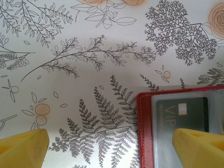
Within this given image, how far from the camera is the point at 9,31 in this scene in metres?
0.123

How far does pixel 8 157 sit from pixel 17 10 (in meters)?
0.128

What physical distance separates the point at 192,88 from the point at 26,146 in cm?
14.5

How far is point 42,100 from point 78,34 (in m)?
0.071

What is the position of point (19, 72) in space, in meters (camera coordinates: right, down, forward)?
(-0.085, -0.011, 0.123)

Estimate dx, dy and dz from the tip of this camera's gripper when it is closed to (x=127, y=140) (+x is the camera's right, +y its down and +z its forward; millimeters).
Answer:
(12, 21, 40)

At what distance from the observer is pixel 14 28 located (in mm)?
124

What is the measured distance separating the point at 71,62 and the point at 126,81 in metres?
0.055

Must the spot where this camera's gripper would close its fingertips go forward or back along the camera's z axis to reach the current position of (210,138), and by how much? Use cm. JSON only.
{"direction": "back", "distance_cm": 1.9}

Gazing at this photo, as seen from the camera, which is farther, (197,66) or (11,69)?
(197,66)

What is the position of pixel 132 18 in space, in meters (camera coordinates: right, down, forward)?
(0.020, -0.066, 0.136)

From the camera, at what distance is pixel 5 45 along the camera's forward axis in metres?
0.122

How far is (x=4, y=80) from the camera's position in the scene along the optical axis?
0.399 feet

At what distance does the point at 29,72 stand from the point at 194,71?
164 mm

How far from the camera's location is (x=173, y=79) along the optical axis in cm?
14.0

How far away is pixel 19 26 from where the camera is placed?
0.407ft

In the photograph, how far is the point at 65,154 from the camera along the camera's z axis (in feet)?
0.415

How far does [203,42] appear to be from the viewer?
0.475ft

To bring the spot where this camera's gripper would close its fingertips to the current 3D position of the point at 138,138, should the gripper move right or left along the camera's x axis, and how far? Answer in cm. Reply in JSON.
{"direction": "right", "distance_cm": 2.3}

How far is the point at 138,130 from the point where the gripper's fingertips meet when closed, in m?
0.044

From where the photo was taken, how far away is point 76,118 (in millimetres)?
128

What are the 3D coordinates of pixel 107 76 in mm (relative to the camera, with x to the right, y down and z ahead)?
(-6, -8, 132)
